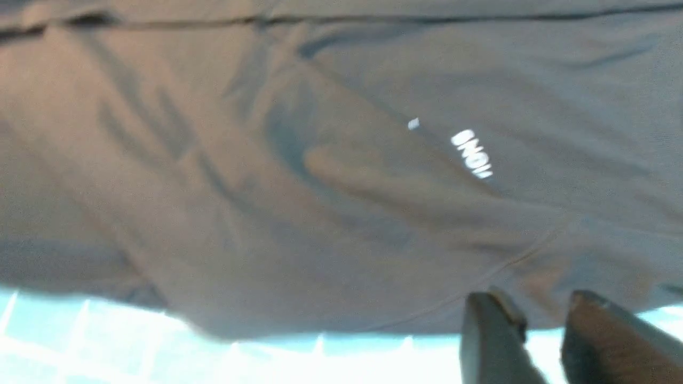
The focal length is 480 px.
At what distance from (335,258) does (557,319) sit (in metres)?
0.13

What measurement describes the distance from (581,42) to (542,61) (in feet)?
0.09

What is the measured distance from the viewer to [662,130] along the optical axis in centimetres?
28.5

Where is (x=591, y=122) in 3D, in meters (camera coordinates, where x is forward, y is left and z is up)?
(0.290, -0.143, 0.047)

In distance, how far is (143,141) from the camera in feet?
1.02

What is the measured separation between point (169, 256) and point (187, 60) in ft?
0.43

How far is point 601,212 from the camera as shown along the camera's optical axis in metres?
0.28

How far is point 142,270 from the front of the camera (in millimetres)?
288

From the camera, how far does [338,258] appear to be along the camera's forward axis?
280mm

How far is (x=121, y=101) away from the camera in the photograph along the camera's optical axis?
12.59 inches

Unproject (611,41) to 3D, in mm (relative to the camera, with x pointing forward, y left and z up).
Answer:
(303, -162, 99)

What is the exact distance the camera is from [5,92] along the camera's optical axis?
328 millimetres

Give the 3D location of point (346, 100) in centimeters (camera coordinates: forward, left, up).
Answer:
(30.7, 0.3, 6.4)

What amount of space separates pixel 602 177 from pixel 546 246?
5.3 centimetres

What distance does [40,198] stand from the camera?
30.5 cm

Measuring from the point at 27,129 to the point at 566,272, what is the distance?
34.7 centimetres

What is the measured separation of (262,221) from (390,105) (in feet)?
0.35

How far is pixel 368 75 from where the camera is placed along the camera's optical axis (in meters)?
0.31
